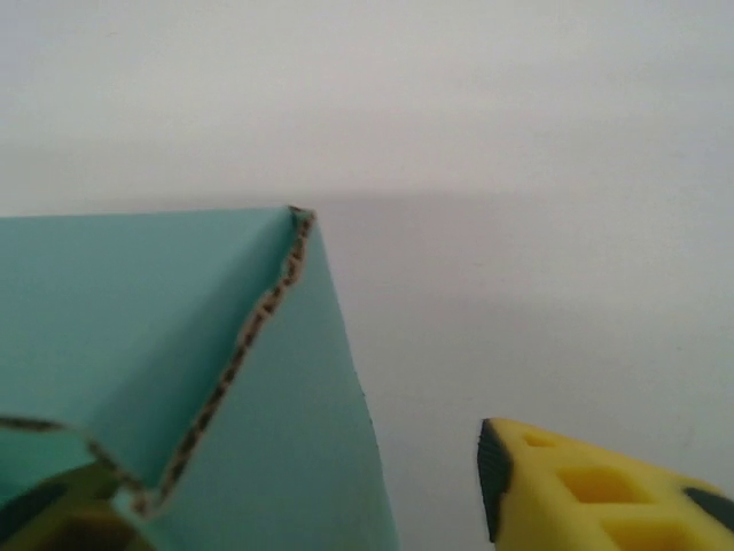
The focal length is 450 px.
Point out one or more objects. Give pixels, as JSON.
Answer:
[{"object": "teal-green corrugated-card paper box", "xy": [139, 299]}]

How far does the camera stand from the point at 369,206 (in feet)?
0.638

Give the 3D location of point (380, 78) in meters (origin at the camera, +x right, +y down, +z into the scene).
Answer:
(0.005, -0.101, 0.230)

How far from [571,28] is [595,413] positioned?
0.617ft

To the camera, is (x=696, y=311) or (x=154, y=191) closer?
(x=696, y=311)

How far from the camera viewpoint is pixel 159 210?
216mm

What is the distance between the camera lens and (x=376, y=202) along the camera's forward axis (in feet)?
0.639

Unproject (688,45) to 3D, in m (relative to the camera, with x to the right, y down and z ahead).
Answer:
(0.146, -0.105, 0.204)

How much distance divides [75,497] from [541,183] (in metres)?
0.180

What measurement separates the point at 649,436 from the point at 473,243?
0.087 m

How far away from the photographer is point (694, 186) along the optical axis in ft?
0.563

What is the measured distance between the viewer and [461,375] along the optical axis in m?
0.155

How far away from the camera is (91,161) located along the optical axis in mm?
242

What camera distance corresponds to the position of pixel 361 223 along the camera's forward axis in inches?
7.52

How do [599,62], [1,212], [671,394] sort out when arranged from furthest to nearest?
[1,212] → [599,62] → [671,394]

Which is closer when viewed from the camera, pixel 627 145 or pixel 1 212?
pixel 627 145

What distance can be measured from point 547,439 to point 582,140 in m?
0.152

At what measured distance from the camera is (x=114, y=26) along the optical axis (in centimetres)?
30.1
